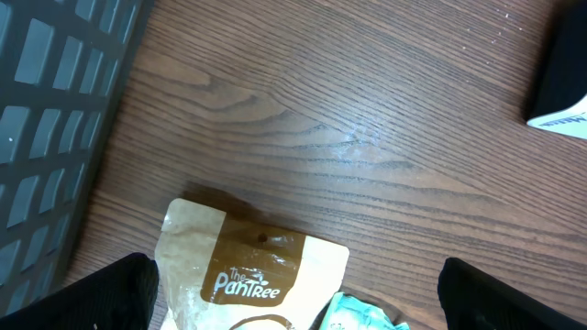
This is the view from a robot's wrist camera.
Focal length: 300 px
in-plane offset from the gripper's centerline to the Pantree pouch @ (251, 274):
Left: 3.2 cm, then down: 10.3 cm.
the Pantree pouch @ (251, 274) approach-axis distance ahead of gripper:
9.7 cm.
